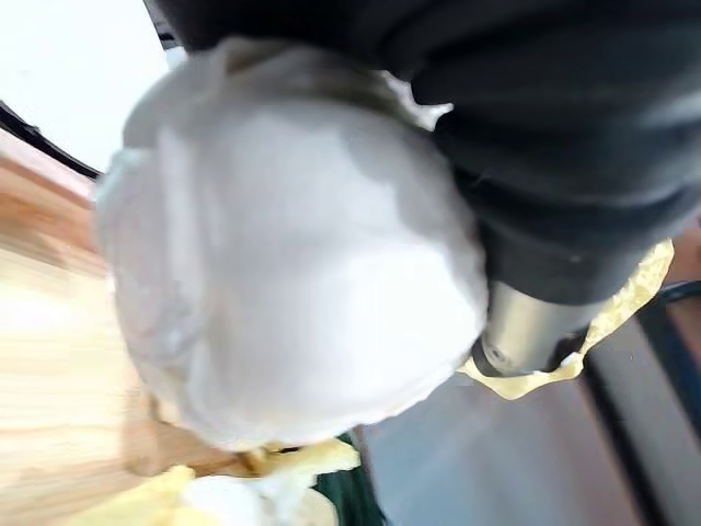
For this image, determine the depth of the spot at pixel (454,269).
Answer: 2.7 inches
Could you estimate how far the spot at pixel (266,398) is from the camera?
Answer: 2.4 inches
What's the camera depth reading for the spot at pixel (576,157)?
Answer: 1.9 inches
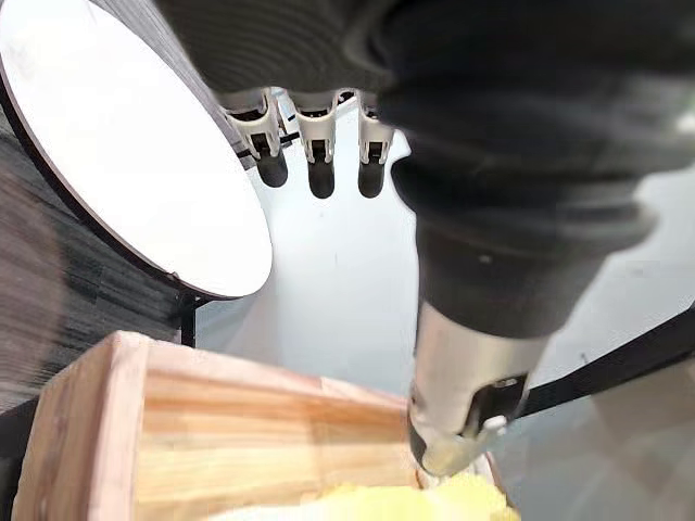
For this image, determine the depth of the spot at pixel (51,422).
Answer: 5.4 inches
Could you estimate how far the spot at pixel (238,109) is from the camera?
Answer: 5.0 inches
What's the camera depth reading for the spot at pixel (404,179)?
Answer: 2.7 inches
